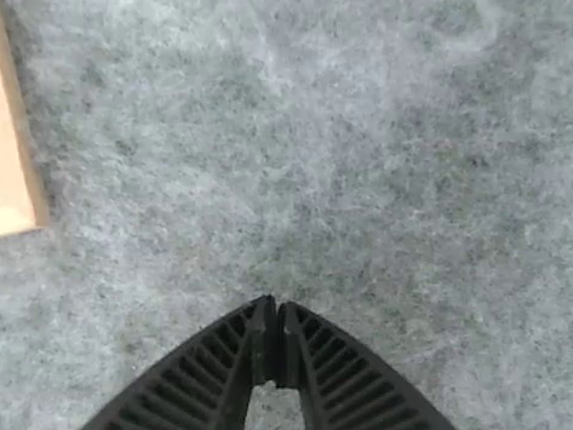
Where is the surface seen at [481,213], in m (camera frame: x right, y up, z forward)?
(0.050, 0.000, 0.137)

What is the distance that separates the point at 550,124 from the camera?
0.138 meters

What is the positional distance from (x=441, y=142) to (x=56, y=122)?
9.3 cm

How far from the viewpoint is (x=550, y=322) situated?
13.8 cm

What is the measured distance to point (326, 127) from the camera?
13.5 cm

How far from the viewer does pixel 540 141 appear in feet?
0.454

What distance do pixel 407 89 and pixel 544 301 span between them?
65mm

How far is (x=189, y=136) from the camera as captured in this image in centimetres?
13.4

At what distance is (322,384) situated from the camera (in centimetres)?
9.9

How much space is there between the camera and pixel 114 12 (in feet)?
0.437

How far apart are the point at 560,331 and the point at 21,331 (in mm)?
134

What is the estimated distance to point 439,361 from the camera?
137mm

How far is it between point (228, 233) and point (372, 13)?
65 millimetres

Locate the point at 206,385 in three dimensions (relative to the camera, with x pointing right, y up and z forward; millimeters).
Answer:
(-15, -32, 102)

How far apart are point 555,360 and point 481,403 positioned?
23 mm

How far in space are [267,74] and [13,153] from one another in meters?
0.061

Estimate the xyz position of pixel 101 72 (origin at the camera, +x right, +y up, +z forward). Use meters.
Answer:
(-0.044, 0.034, 0.133)

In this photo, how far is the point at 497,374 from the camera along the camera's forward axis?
13.7 cm
